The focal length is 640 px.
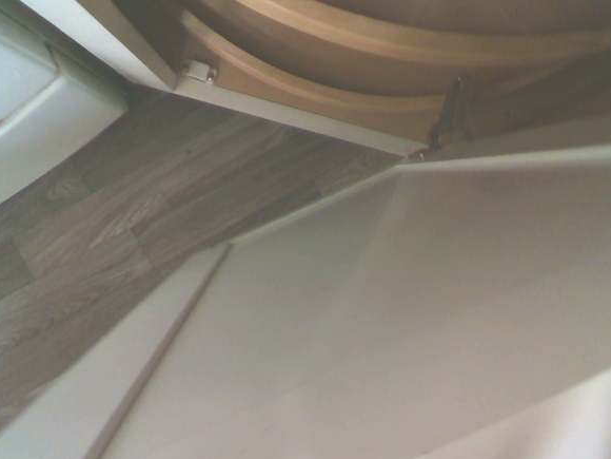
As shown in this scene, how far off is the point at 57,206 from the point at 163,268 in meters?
0.174

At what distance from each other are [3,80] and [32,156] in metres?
0.205

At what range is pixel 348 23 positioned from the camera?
1.613 ft

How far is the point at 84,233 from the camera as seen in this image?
941 millimetres

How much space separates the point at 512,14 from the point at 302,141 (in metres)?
0.478

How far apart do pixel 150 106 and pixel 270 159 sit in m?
0.186

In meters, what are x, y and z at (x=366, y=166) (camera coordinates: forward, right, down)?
(0.945, 0.090, -0.094)

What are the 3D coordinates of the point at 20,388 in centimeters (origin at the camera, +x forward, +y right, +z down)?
(96.1, -42.1, 23.6)

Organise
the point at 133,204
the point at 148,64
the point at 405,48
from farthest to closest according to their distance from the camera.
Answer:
the point at 133,204 > the point at 148,64 > the point at 405,48

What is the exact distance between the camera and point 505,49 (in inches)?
19.52

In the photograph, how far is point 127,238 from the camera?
37.17 inches

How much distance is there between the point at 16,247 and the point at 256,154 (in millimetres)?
372

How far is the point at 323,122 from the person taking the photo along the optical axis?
34.24 inches

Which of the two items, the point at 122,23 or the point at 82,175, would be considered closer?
the point at 122,23

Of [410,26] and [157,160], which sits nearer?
[410,26]

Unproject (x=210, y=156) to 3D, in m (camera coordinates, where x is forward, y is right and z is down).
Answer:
(0.933, -0.139, -0.106)

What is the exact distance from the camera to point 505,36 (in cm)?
49.5

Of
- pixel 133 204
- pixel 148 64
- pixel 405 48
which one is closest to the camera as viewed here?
pixel 405 48

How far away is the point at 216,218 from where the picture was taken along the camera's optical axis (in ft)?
3.098

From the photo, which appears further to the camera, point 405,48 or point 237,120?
point 237,120

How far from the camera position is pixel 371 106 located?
79.1cm

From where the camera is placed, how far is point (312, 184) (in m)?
0.945

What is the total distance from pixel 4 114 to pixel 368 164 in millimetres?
505
